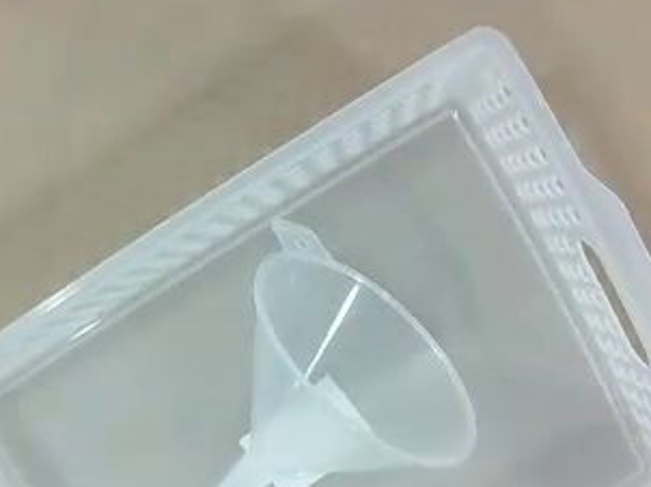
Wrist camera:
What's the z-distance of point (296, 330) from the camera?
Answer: 33.2 centimetres.
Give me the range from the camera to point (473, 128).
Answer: 32.1 centimetres.
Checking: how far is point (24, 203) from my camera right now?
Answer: 33.3 centimetres.
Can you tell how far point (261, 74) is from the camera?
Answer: 32.6 centimetres.
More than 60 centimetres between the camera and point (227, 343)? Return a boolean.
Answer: False
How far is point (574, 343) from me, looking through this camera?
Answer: 32.9 centimetres.
